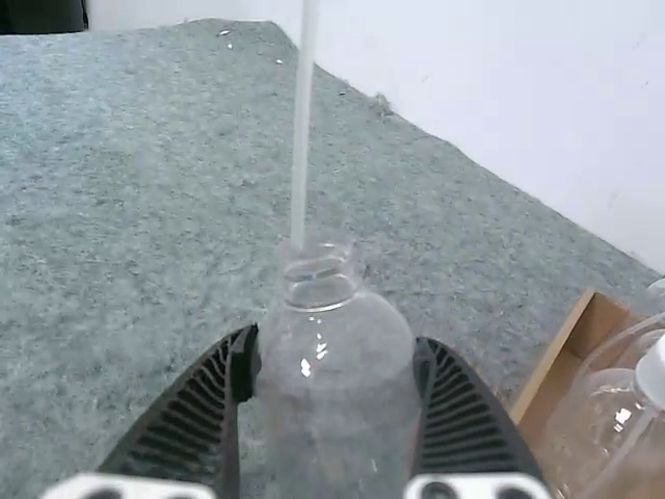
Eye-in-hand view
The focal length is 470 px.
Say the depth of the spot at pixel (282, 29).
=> 59.6 centimetres
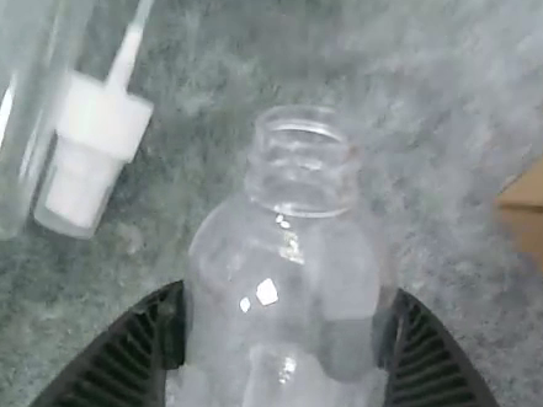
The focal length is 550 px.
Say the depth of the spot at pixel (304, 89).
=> 16.9 centimetres
